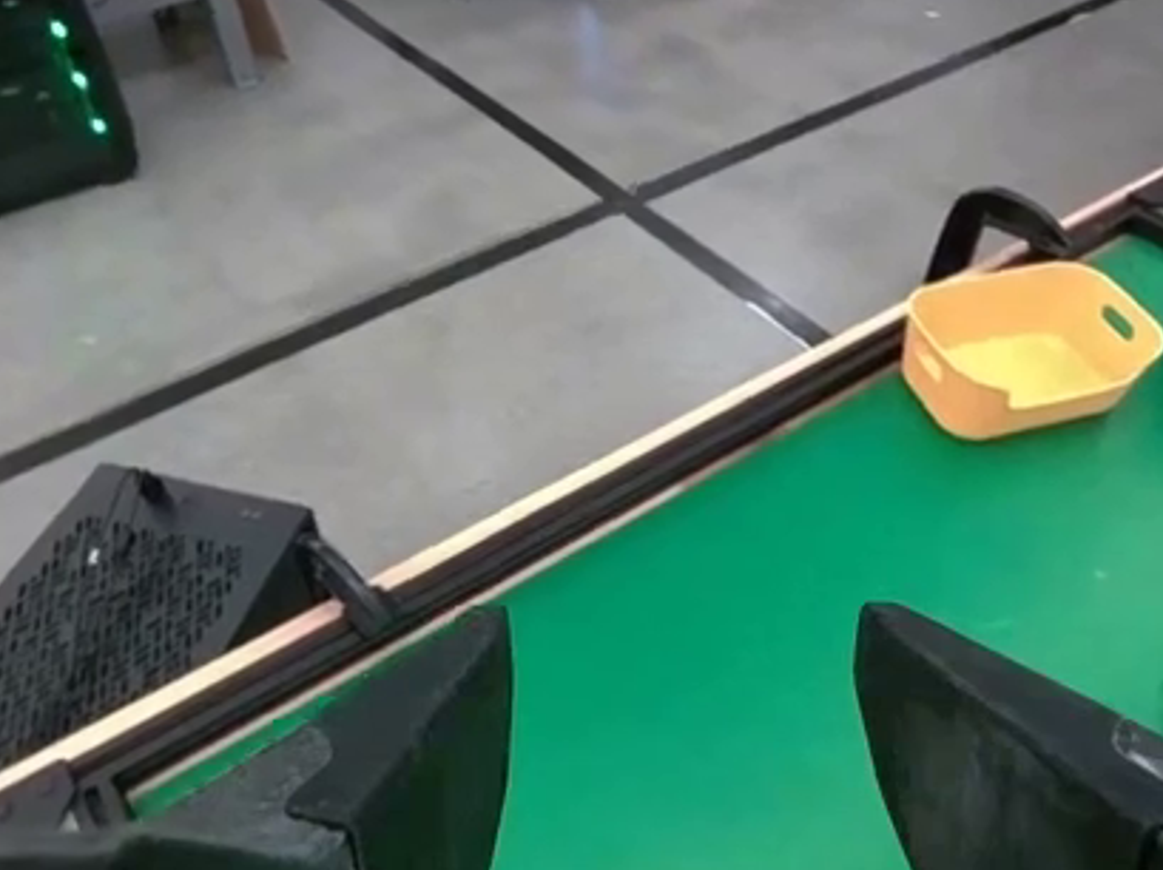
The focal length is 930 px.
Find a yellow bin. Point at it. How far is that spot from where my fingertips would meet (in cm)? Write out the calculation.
Where the fingertips would meet: at (686, 652), depth: about 11.0 cm
Yellow bin: at (1030, 351), depth: about 67.4 cm
Forward = object depth - fingertip depth = 67.4 - 11.0 = 56.4 cm
Right of the fingertips: about 30.5 cm
Down from the fingertips: about -12.2 cm
Straight-line distance = sqrt(forward^2 + right^2 + down^2) = sqrt(56.4^2 + 30.5^2 + (-12.2)^2) = 65.3 cm
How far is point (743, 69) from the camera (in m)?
3.033
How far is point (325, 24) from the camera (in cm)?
320.3
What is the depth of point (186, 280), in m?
2.250
